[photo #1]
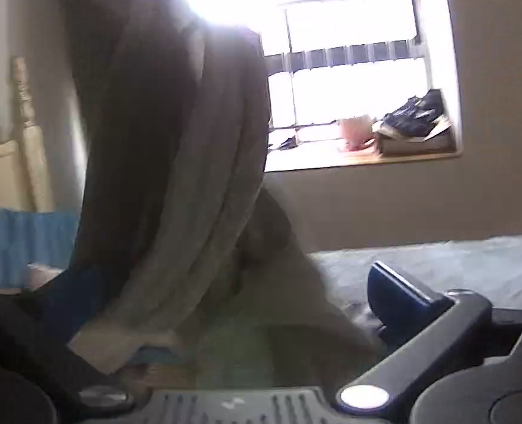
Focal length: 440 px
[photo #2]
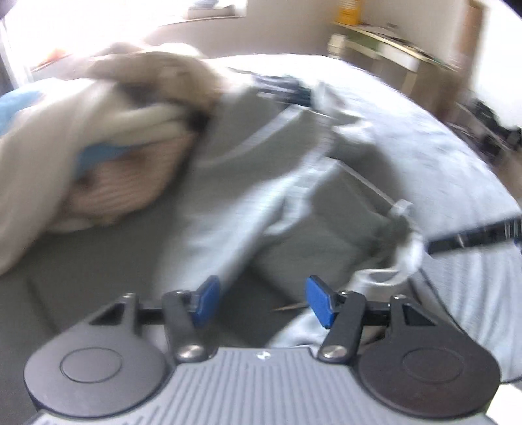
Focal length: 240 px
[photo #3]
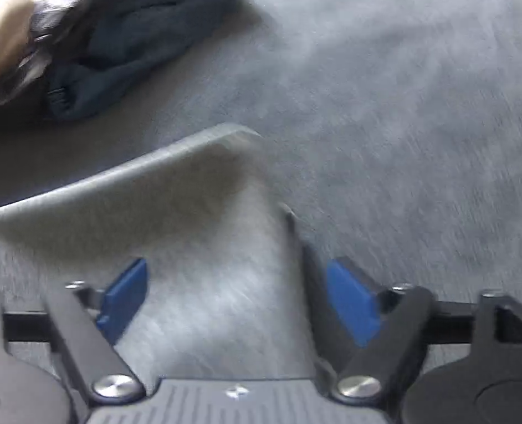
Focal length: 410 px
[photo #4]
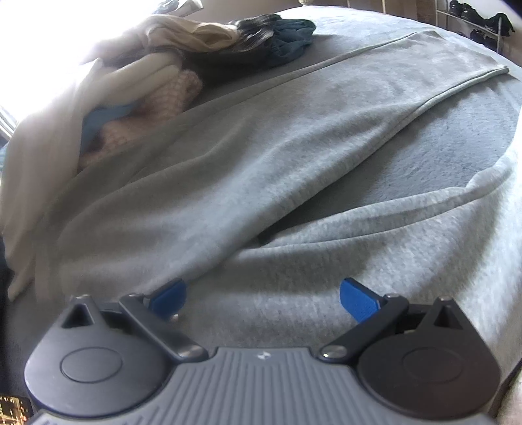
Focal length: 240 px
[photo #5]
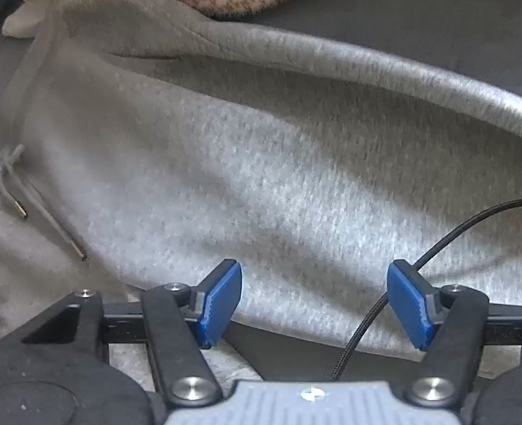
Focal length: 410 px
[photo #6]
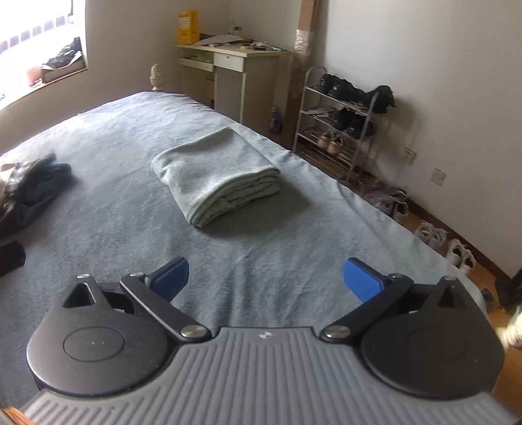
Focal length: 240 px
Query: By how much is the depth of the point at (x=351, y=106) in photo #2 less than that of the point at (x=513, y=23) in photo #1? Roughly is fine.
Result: 1.1 meters
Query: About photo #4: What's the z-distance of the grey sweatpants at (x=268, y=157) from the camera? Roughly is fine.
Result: 0.2 meters
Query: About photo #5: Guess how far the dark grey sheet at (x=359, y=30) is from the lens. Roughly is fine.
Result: 0.3 meters
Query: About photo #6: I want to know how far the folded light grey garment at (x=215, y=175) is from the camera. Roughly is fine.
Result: 0.5 meters
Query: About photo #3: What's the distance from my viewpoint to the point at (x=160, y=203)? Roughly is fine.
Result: 0.2 meters
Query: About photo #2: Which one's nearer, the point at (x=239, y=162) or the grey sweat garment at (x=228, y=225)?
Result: the grey sweat garment at (x=228, y=225)
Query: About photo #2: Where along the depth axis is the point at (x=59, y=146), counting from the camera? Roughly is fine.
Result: 0.2 meters
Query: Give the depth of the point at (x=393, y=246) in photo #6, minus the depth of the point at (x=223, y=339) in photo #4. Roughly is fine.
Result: 0.3 meters
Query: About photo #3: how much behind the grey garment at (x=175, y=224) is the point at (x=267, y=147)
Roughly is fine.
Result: 0.1 meters
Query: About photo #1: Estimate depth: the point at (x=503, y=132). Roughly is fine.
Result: 1.8 meters
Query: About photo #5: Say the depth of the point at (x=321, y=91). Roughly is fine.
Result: 0.3 meters
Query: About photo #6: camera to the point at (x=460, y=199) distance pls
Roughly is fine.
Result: 1.1 meters
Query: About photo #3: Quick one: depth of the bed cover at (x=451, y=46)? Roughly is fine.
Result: 0.3 meters
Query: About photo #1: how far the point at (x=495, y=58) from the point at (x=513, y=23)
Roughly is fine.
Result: 0.2 meters
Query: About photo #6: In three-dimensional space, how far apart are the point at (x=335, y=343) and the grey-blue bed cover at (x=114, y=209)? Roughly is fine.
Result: 0.6 meters
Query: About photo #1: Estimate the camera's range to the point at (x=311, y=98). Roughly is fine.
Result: 2.5 meters
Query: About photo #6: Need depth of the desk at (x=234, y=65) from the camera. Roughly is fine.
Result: 1.2 meters
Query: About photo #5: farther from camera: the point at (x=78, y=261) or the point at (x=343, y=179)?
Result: the point at (x=78, y=261)
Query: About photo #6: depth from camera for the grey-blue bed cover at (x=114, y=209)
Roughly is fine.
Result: 0.5 meters
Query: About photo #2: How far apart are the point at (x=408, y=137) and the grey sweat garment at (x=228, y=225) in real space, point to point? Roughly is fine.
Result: 0.5 meters
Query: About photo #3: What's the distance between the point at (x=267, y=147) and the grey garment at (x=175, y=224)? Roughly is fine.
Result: 0.1 meters
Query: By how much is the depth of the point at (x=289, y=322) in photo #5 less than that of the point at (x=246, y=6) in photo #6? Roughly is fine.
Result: 1.2 meters
